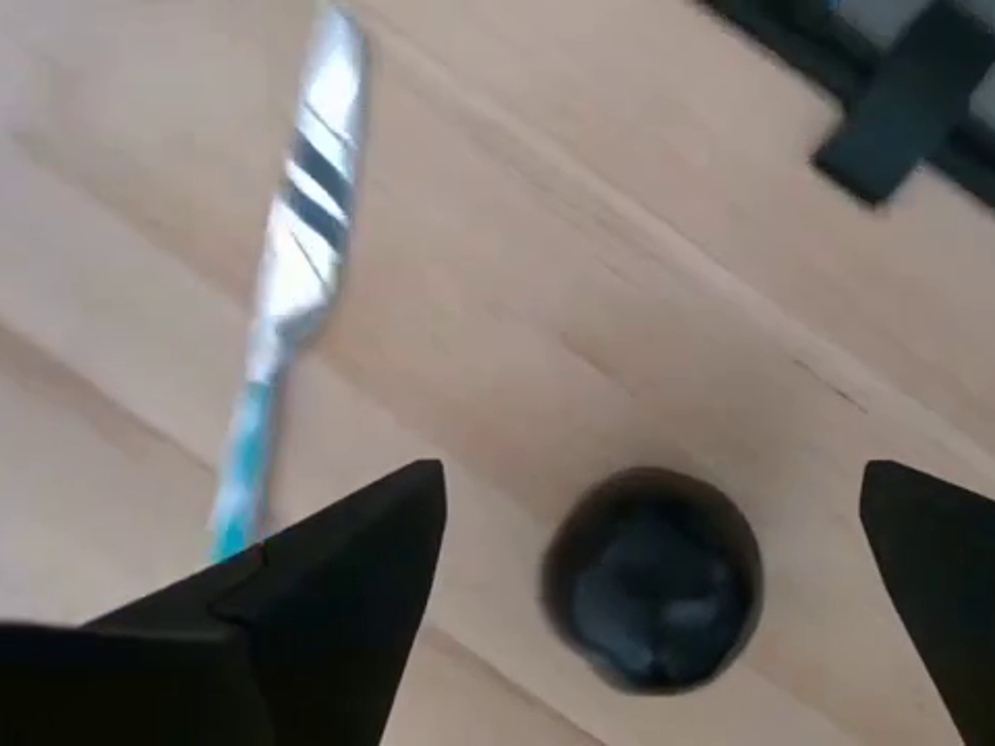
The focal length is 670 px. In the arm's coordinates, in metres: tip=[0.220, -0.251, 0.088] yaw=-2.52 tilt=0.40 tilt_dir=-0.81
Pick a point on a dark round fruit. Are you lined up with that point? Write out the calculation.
Dark round fruit: pixel (654, 577)
Spot straight below the gripper: (651, 459)
Error right in the image ≈ 0.000 m
Error up in the image ≈ -0.024 m
Image right, in the arm's axes = (cos(yaw), sin(yaw)) = (cos(-2.52), sin(-2.52)) = (-0.813, -0.582)
Image up, in the arm's axes = (-sin(yaw), cos(yaw)) = (0.582, -0.813)
Move = error right × image right + error up × image up = 0.000 × (-0.813, -0.582) + (-0.024) × (0.582, -0.813) = (-0.014, 0.020) m
New position = tip + move = (0.220, -0.251) + (-0.014, 0.020) = (0.206, -0.231) m
Distance to move = √((-0.014)² + 0.020²) = 0.024 m
Lined up (within 0.02 m)? 0.024 ≥ 0.02, so no
